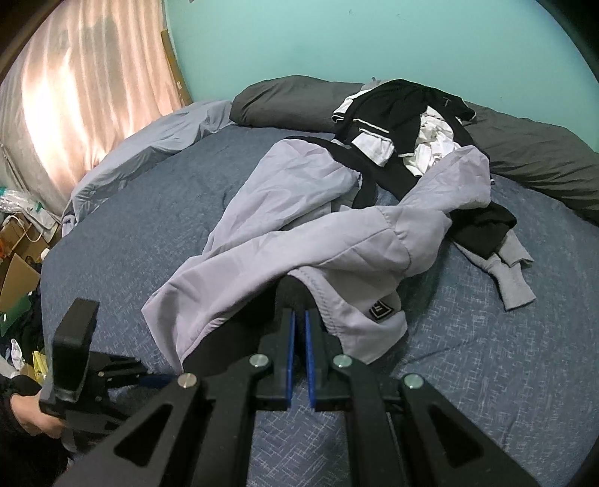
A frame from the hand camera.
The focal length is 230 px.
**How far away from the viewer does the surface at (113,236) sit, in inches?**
19.4 inches.

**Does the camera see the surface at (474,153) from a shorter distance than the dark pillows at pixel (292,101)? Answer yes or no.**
Yes.

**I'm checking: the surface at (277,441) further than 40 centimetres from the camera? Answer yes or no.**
No.

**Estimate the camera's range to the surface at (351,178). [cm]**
40.4 centimetres.

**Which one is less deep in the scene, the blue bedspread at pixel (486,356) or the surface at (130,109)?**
The blue bedspread at pixel (486,356).

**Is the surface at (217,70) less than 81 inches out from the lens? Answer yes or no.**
Yes.

